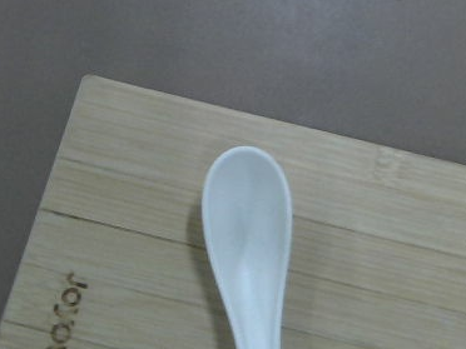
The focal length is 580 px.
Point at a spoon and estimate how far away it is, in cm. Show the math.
Position in the image: (246, 189)
Edge pixels: (213, 272), (286, 272)
Size in the image = 286 - 213 = 73 px
Real size ~ 2.9 cm
Depth = focal length * real size / size in the image = 580 * 2.9 / 73 = 23.0 cm
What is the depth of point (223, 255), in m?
0.227
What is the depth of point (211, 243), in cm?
22.8
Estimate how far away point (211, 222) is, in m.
0.229
